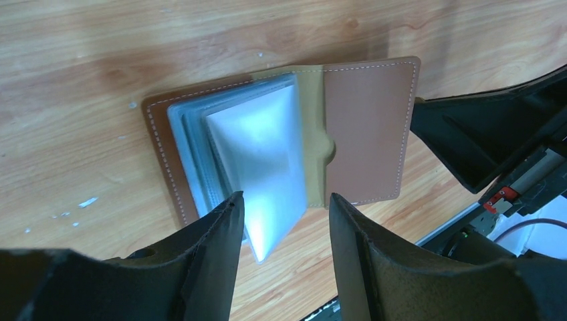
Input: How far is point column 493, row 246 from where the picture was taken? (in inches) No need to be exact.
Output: 14 in.
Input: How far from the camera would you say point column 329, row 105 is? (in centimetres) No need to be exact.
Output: 17 cm.
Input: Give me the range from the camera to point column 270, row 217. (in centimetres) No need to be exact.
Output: 17 cm.
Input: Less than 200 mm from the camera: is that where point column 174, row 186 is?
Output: Yes.
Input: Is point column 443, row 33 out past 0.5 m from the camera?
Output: No.
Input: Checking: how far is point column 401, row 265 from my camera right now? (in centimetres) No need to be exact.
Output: 6 cm.
